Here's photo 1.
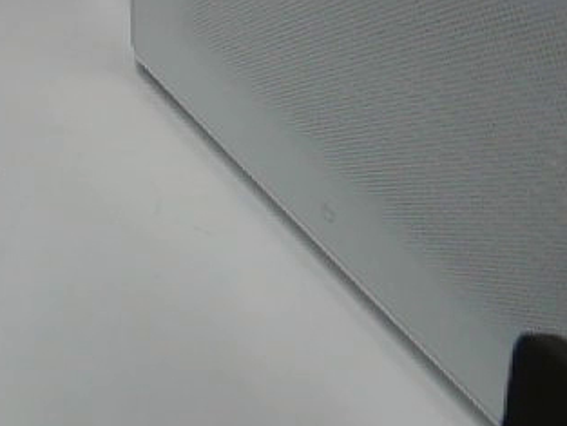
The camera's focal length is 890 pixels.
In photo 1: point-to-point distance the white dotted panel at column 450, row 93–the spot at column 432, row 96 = 10 mm
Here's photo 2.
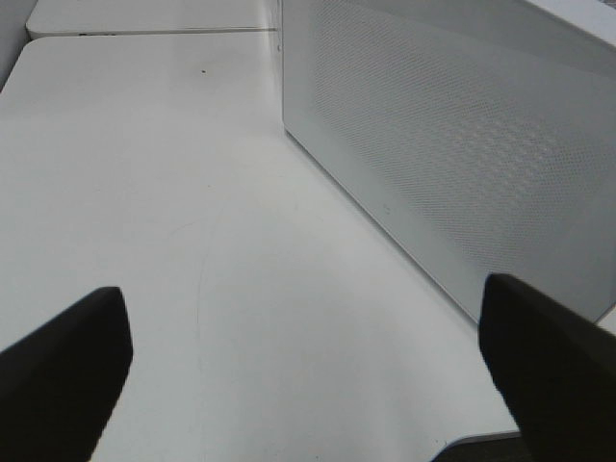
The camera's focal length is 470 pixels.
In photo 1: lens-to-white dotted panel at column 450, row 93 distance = 345 mm
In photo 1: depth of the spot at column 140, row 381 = 412 mm
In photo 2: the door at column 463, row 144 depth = 324 mm
